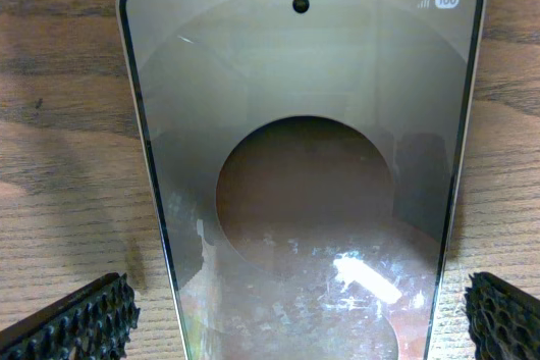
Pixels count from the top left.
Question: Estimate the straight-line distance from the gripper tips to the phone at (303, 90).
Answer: About 5.7 cm

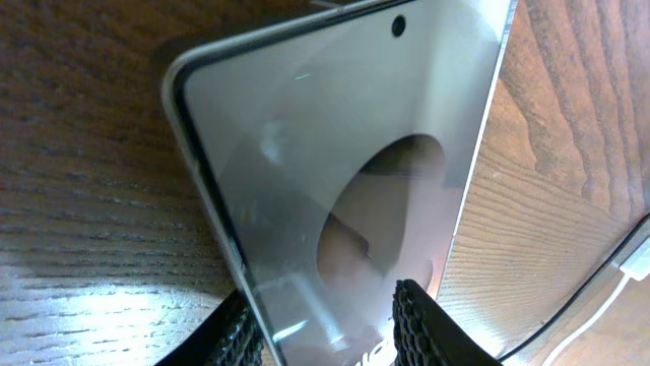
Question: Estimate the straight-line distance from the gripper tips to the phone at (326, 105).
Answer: About 5.8 cm

